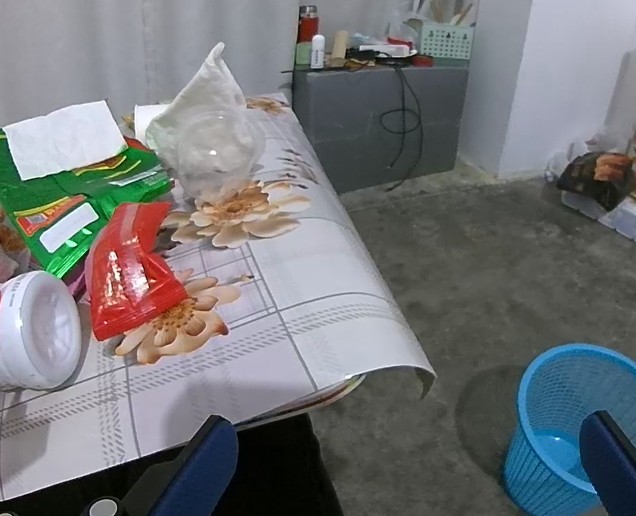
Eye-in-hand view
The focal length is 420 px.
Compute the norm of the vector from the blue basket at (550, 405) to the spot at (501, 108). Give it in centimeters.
106.2

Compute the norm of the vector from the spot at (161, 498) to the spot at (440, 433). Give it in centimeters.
67.7

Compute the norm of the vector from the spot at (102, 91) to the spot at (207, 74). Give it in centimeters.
97.1

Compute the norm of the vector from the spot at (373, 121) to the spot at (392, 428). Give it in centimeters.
89.1

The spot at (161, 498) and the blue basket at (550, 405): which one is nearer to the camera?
spot at (161, 498)

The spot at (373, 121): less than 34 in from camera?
no

